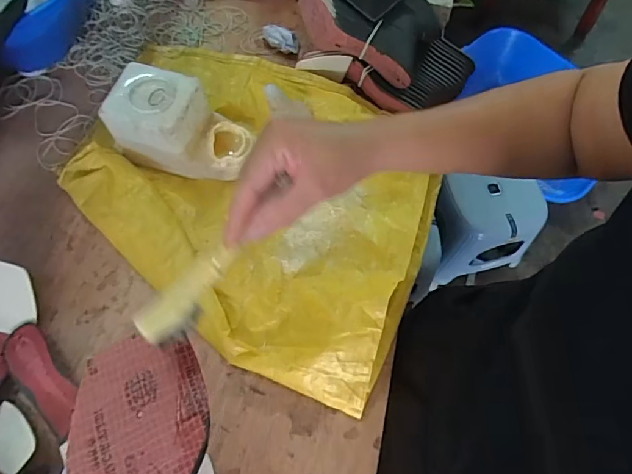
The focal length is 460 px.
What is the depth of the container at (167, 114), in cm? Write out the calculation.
Opposite edges: (103, 100), (252, 148)
Physical size ≈ 23.6 cm
Size in the image = √((252 - 103)² + (148 - 100)²) = 157 px
Depth = focal length · physical size / size in the image = 460 · 23.6 / 157 = 69.1 cm
